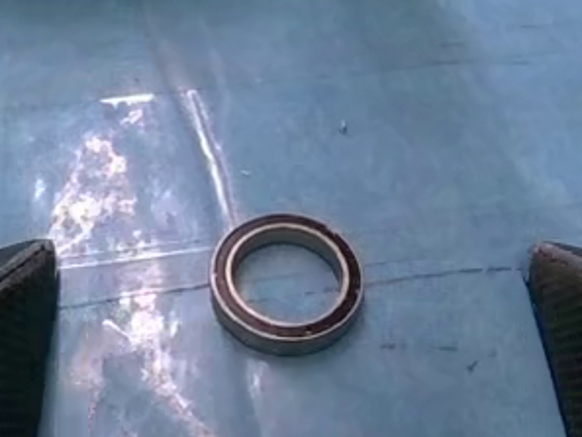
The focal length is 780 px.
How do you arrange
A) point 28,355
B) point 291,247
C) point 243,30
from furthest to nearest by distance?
point 243,30 > point 291,247 > point 28,355

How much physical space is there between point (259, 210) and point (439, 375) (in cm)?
3.3

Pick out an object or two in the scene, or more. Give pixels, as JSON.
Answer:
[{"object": "small dark ring", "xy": [289, 283]}]

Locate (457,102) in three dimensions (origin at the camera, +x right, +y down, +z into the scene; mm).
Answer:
(26, -19, 127)

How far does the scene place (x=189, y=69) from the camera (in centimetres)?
12.6

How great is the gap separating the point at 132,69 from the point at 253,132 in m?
0.02

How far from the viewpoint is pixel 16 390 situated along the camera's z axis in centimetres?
8.4

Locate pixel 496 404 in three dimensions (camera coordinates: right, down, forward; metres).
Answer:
(0.025, 0.023, 0.098)

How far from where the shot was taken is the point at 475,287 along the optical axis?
10.7cm

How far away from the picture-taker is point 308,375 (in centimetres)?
9.9

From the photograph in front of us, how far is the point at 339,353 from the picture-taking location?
3.97 inches

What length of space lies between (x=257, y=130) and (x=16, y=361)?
52 mm

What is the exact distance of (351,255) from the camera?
0.11 metres

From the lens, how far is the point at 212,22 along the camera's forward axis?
0.13 m

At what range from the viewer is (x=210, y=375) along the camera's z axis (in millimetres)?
98

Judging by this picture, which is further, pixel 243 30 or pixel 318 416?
pixel 243 30

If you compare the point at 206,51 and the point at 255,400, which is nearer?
the point at 255,400
